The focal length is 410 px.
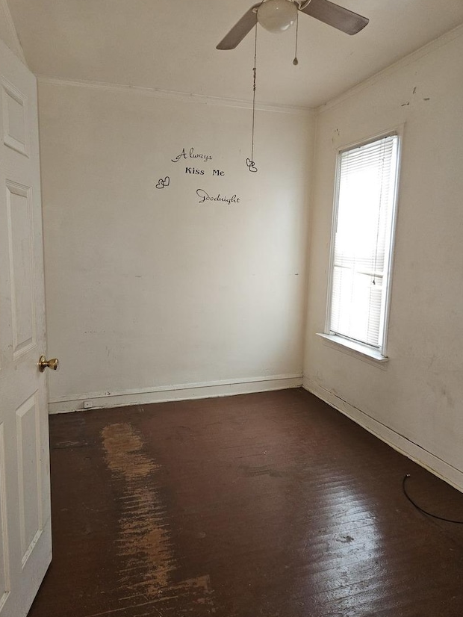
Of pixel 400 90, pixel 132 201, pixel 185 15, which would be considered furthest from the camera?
pixel 132 201

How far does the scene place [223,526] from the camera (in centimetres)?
215

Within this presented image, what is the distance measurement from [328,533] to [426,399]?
1148 millimetres

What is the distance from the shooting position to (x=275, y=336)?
4.12 meters

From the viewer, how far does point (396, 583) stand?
5.95 ft

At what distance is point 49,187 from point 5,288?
2.22 m

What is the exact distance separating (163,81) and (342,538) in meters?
3.39

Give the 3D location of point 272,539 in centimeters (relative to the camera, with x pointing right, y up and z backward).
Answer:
(21, -117, -207)

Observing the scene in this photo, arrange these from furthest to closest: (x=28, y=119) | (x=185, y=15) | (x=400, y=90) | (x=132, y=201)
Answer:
(x=132, y=201), (x=400, y=90), (x=185, y=15), (x=28, y=119)

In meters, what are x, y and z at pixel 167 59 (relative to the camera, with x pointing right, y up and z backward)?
(-0.45, 1.74, -2.87)

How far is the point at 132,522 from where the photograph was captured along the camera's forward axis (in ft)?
7.09

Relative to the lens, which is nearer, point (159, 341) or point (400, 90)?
point (400, 90)

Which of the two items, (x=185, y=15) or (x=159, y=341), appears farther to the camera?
(x=159, y=341)

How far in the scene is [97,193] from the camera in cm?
340

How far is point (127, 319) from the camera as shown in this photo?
11.9ft

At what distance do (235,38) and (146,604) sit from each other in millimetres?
2611

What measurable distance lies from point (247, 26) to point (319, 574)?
2560 mm

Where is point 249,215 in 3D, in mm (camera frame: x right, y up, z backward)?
(165, 871, -3844)

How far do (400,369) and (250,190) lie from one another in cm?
205

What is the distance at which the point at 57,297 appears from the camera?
11.2 feet

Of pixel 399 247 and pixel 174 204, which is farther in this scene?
pixel 174 204

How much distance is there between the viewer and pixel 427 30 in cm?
245

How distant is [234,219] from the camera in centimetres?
381
